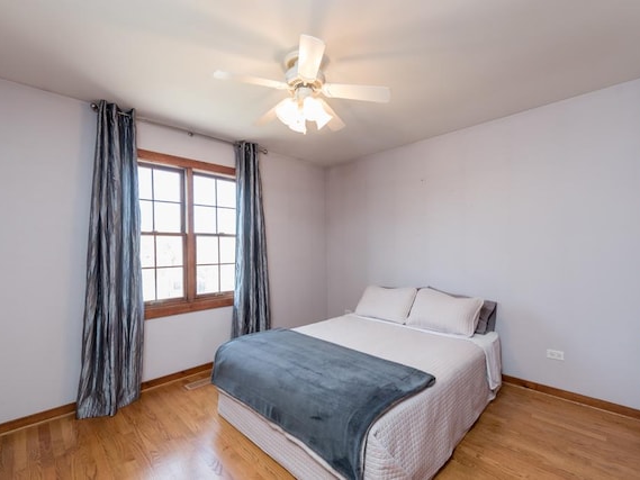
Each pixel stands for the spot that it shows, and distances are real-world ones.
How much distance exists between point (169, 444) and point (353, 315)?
2.03 m

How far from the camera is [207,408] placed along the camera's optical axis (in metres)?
2.59

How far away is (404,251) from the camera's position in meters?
3.66

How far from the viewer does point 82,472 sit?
188cm

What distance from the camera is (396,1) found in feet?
5.00

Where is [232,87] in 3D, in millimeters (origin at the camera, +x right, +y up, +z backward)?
(-664, 1166, -2347)

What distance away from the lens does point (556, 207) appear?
8.36ft

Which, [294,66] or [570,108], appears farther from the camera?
[570,108]

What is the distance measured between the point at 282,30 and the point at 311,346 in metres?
2.11

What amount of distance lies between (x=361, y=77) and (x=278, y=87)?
0.68 m

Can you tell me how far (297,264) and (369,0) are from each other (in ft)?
10.4

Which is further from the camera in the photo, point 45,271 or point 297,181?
point 297,181

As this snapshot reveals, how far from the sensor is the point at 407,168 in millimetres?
3621

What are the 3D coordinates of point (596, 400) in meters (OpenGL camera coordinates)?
(2.22, -1.29, -2.35)

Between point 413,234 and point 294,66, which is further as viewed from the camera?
point 413,234

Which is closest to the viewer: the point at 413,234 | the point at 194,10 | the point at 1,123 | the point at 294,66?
the point at 194,10

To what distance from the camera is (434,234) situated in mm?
3361

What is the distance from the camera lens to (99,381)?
2573mm

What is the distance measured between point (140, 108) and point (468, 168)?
10.4 feet

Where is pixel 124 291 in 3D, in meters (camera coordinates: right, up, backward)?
(-1.70, -0.45, -2.72)

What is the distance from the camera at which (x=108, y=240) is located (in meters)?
2.62

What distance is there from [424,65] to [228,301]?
2.97 meters

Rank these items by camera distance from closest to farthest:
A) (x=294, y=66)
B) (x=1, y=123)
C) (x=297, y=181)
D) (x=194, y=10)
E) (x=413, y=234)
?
(x=194, y=10), (x=294, y=66), (x=1, y=123), (x=413, y=234), (x=297, y=181)
